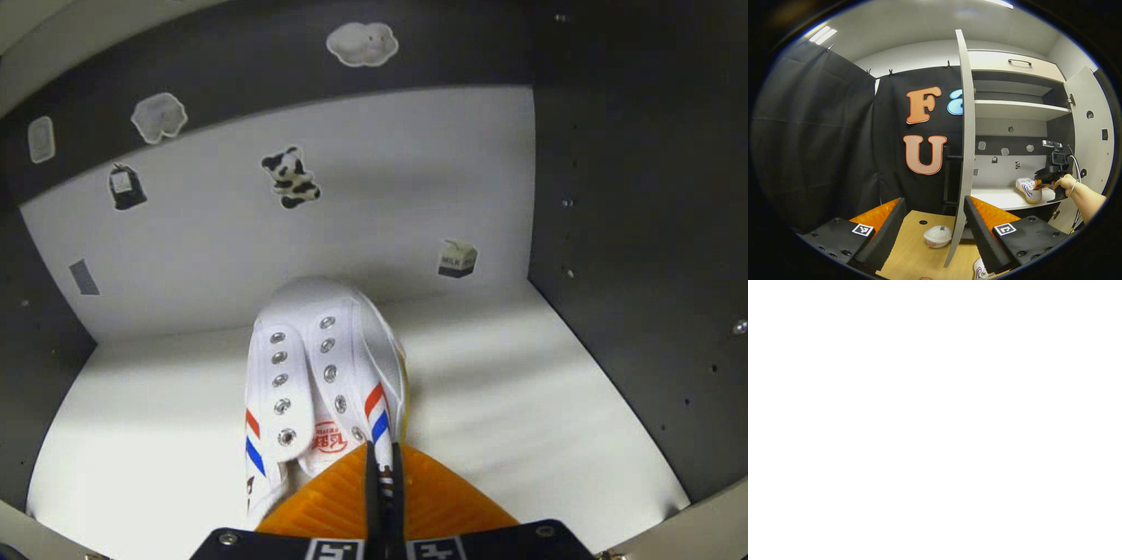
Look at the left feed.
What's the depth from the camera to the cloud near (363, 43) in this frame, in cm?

19.4 cm

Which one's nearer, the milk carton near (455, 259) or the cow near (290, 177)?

the cow

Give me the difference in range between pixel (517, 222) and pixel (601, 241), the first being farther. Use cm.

10.0 cm

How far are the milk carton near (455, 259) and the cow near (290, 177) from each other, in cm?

16.9 cm

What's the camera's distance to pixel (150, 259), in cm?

27.7 cm

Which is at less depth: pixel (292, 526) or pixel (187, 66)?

pixel (292, 526)

